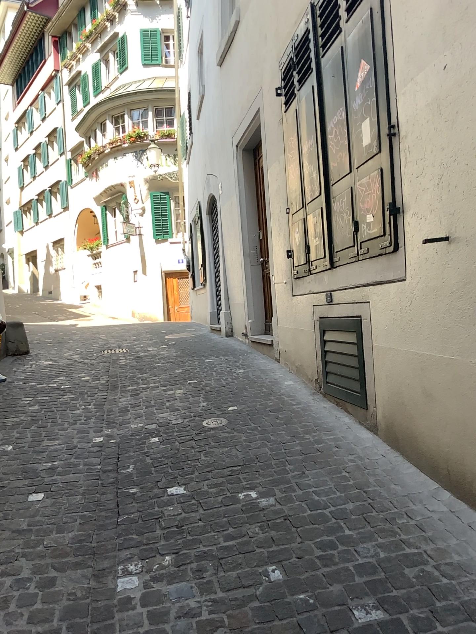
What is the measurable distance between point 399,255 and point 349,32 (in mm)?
1572

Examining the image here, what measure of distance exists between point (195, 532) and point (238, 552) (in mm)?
268

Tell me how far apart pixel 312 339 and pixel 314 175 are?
140cm

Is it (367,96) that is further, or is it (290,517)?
(367,96)

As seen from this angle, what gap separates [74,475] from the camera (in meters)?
3.14

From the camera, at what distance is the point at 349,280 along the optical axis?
12.2ft

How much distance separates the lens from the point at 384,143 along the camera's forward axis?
9.82 ft

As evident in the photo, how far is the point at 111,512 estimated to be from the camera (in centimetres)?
269

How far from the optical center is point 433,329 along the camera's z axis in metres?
2.63

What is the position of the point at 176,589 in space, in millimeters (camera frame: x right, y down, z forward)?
(-245, 1069, 2059)

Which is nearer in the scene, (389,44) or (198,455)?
(389,44)

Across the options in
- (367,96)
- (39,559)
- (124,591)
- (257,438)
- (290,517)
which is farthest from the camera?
(257,438)

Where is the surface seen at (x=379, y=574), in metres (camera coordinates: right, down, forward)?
(0.54, 1.00, 2.05)

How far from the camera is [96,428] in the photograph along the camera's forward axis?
3.99m

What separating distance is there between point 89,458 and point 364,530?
6.06 feet

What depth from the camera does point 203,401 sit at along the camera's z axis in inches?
177

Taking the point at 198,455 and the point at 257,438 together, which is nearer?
the point at 198,455

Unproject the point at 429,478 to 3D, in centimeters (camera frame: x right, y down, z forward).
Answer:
(101, 87, 281)

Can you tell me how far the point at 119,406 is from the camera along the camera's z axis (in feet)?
14.9

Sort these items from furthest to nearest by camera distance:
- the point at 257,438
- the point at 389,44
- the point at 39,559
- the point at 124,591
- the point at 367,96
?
the point at 257,438 → the point at 367,96 → the point at 389,44 → the point at 39,559 → the point at 124,591

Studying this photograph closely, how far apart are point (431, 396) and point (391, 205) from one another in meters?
1.07

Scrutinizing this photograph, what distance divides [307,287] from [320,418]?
1.26 meters

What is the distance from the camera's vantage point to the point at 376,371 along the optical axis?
11.0 ft
